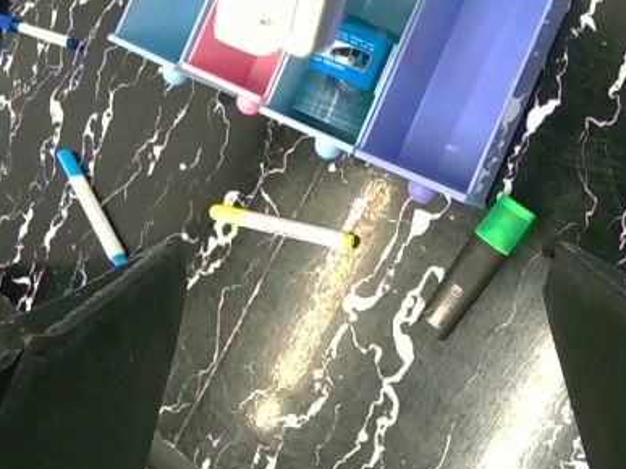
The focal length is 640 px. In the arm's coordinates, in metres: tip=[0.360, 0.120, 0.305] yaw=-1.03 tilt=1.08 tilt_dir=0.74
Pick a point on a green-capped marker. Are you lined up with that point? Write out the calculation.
Green-capped marker: at (507, 223)
Going straight down, the gripper lands at: (518, 277)
Offset right in the image: about -0.004 m
Offset up in the image: about 0.034 m
Image right, in the arm's axes = (cos(yaw), sin(yaw)) = (cos(-1.03), sin(-1.03)) = (0.515, -0.857)
Image up, in the arm's axes = (-sin(yaw), cos(yaw)) = (0.857, 0.515)
Move = offset right * image right + offset up * image up = -0.004 * (0.515, -0.857) + 0.034 * (0.857, 0.515) = (0.027, 0.021) m
Goal = tip + move = (0.360, 0.120) + (0.027, 0.021) = (0.387, 0.141) m
Distance to move = sqrt(0.027^2 + 0.021^2) = 0.034 m
Lined up (within 0.02 m)? 0.034 >= 0.02, so no
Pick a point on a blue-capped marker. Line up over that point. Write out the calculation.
Blue-capped marker: at (114, 249)
Going straight down, the gripper lands at: (518, 277)
Offset right in the image: about -0.335 m
Offset up in the image: about 0.026 m
Image right, in the arm's axes = (cos(yaw), sin(yaw)) = (cos(-1.03), sin(-1.03)) = (0.515, -0.857)
Image up, in the arm's axes = (-sin(yaw), cos(yaw)) = (0.857, 0.515)
Move = offset right * image right + offset up * image up = -0.335 * (0.515, -0.857) + 0.026 * (0.857, 0.515) = (-0.150, 0.300) m
Goal = tip + move = (0.360, 0.120) + (-0.150, 0.300) = (0.210, 0.420) m
Distance to move = sqrt((-0.150)^2 + 0.300^2) = 0.335 m
Lined up before moving (within 0.02 m)? 0.335 >= 0.02, so no
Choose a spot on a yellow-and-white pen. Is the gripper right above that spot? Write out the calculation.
Yellow-and-white pen: at (228, 215)
Going straight down, the gripper lands at: (518, 277)
Offset right in the image: about -0.223 m
Offset up in the image: about 0.051 m
Image right, in the arm's axes = (cos(yaw), sin(yaw)) = (cos(-1.03), sin(-1.03)) = (0.515, -0.857)
Image up, in the arm's axes = (-sin(yaw), cos(yaw)) = (0.857, 0.515)
Move = offset right * image right + offset up * image up = -0.223 * (0.515, -0.857) + 0.051 * (0.857, 0.515) = (-0.071, 0.217) m
Goal = tip + move = (0.360, 0.120) + (-0.071, 0.217) = (0.289, 0.337) m
Distance to move = sqrt((-0.071)^2 + 0.217^2) = 0.228 m
Lined up (within 0.02 m)? 0.228 >= 0.02, so no
